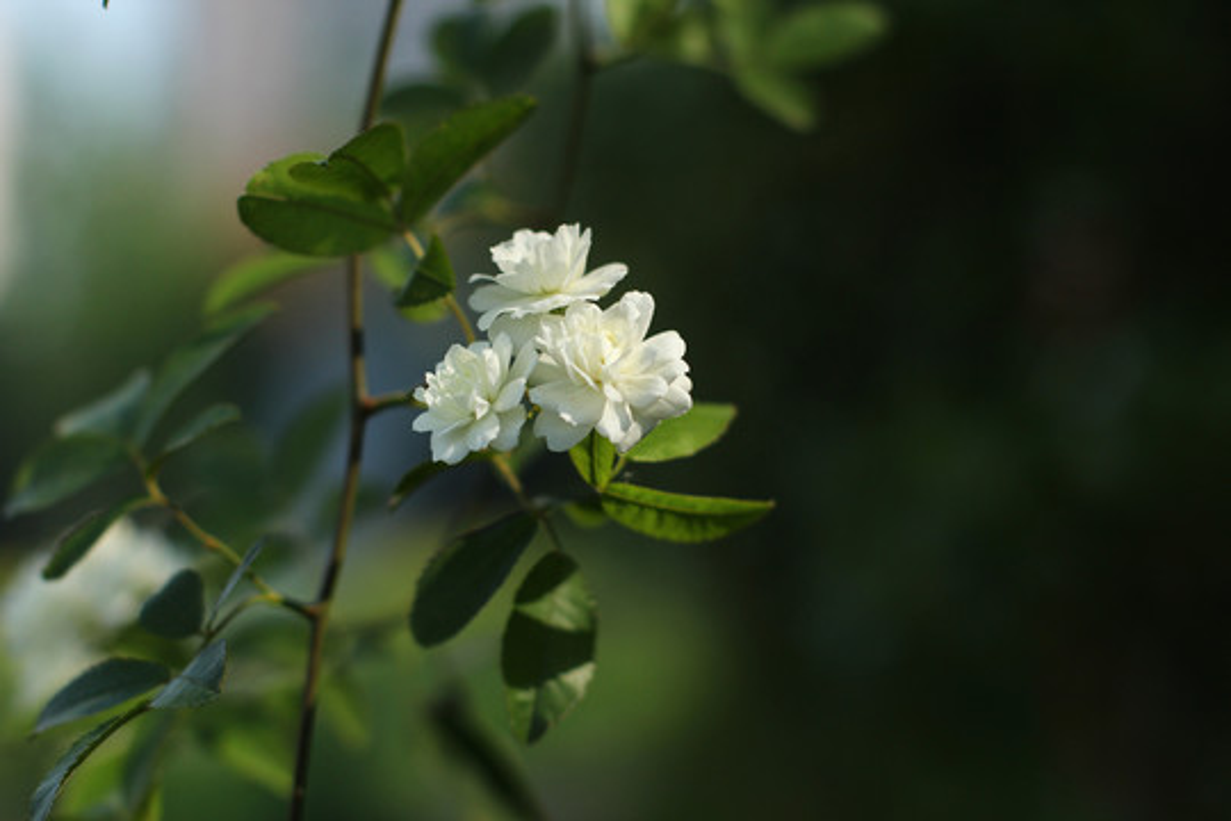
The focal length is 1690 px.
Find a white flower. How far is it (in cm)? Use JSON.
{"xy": [607, 375], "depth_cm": 26.0}
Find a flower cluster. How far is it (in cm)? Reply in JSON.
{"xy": [552, 356], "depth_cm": 26.7}
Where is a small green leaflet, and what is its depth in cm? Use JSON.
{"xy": [548, 646], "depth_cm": 29.6}
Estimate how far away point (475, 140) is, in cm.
29.5
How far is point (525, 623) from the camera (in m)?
0.297
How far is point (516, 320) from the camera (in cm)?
27.5
